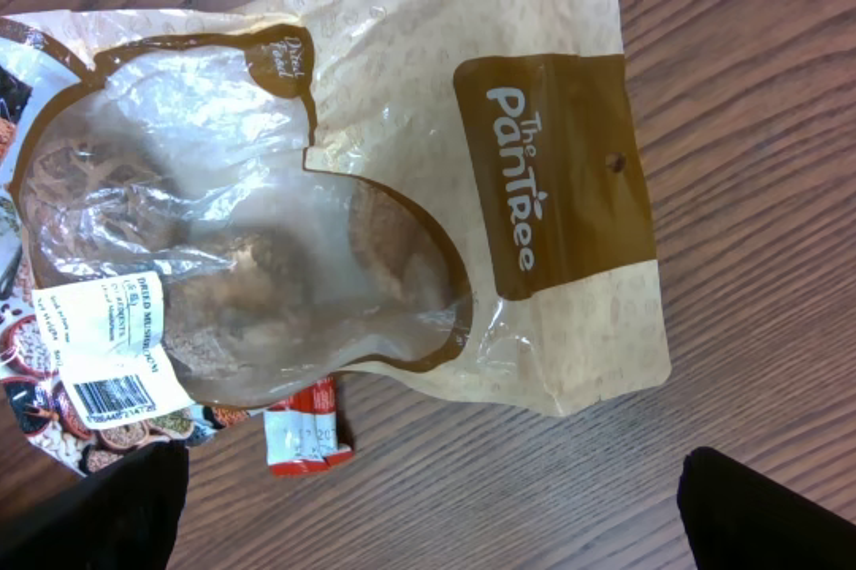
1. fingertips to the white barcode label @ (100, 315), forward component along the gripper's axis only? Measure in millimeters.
~65 millimeters.
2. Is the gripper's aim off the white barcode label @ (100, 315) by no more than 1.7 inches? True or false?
False.
